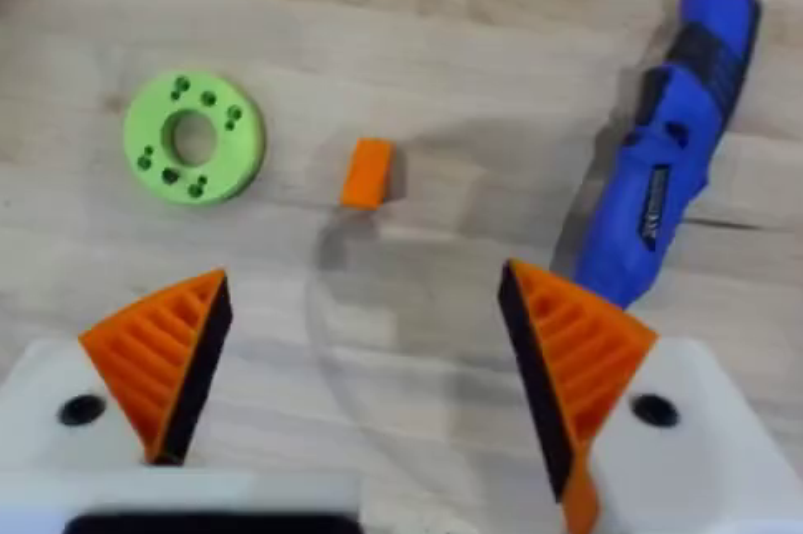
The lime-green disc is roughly nine centimetres across.
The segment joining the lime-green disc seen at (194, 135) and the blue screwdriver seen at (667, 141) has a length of twenty-nine centimetres.
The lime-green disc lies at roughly forty-one centimetres from the camera.
